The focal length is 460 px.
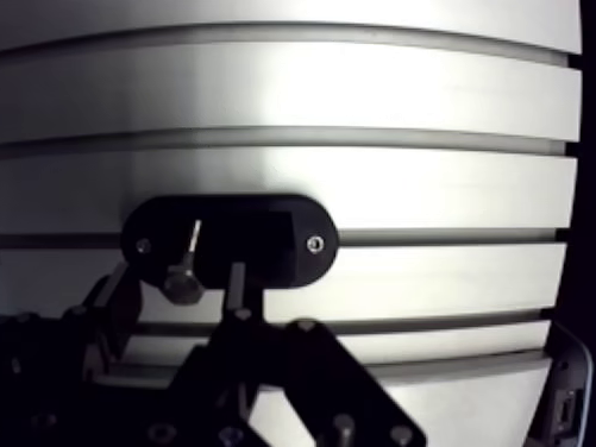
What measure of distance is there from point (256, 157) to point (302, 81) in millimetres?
42

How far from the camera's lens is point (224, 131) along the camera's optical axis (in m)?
0.212

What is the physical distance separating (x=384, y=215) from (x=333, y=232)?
0.098 feet

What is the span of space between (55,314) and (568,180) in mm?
299

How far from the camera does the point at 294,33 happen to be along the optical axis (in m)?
0.203

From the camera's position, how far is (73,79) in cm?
19.4

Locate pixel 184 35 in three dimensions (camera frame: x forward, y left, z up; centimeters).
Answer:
(19.9, 5.2, 9.0)

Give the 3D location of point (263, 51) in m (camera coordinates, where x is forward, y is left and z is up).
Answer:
(0.198, 0.015, 0.079)

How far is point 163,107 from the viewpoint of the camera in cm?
20.1

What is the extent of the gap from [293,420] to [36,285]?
0.163m

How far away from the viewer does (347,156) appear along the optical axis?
0.702 feet

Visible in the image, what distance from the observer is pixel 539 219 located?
23.0 centimetres

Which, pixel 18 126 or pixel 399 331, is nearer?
pixel 18 126

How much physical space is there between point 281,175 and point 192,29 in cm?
8.3

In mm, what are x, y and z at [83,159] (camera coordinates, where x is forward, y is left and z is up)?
(205, 104, 32)

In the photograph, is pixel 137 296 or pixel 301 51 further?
pixel 301 51

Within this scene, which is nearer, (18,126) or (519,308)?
(18,126)

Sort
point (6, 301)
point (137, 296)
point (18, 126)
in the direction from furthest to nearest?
point (6, 301), point (18, 126), point (137, 296)

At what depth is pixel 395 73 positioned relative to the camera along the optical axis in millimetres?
205

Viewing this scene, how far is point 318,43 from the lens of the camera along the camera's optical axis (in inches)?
7.84

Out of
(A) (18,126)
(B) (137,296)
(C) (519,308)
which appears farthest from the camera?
(C) (519,308)

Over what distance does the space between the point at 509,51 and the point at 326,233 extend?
0.456 ft

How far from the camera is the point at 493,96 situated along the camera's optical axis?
0.692 feet
